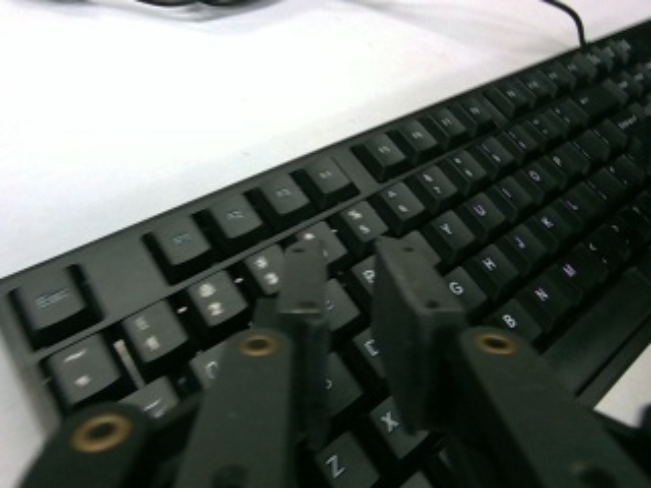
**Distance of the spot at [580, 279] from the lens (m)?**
I'd say 0.166 m.

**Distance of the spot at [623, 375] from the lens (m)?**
I'd say 0.173 m.

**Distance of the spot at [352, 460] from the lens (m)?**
I'd say 0.115 m.

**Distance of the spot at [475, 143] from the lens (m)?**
I'd say 0.194 m.

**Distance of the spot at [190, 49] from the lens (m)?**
I'd say 0.213 m.

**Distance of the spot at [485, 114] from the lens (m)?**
I'd say 0.201 m.

